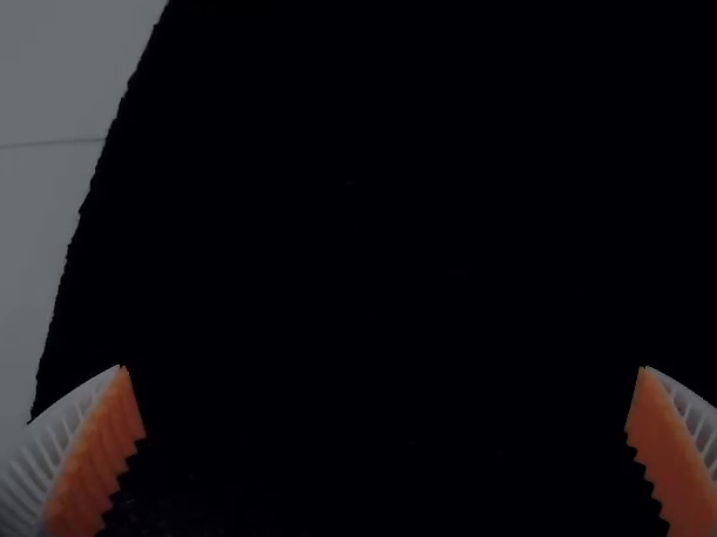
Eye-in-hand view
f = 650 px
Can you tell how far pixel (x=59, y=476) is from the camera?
0.090 meters.
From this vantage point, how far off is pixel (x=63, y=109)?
About 0.293 meters.
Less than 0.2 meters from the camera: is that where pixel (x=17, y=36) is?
no
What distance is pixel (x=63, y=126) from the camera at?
It's about 0.288 meters away.
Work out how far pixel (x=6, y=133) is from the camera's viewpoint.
0.290 meters.
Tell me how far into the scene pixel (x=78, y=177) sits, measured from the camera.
I'd estimate 0.274 meters.
